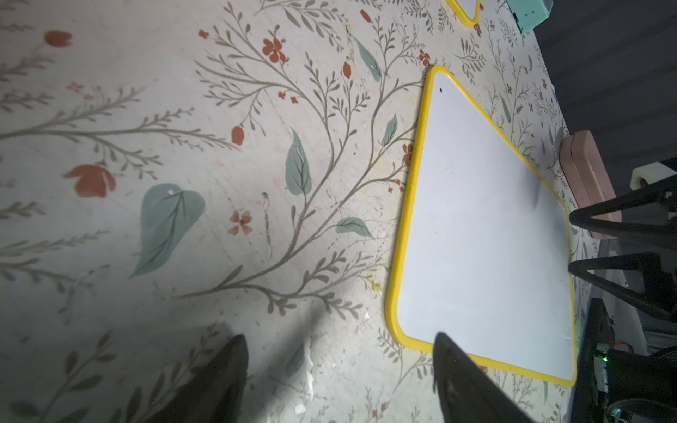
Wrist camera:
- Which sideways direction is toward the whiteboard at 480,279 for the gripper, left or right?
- Right.
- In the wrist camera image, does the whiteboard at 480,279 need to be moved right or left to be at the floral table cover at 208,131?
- Left.
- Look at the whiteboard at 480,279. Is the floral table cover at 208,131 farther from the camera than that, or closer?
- Closer.
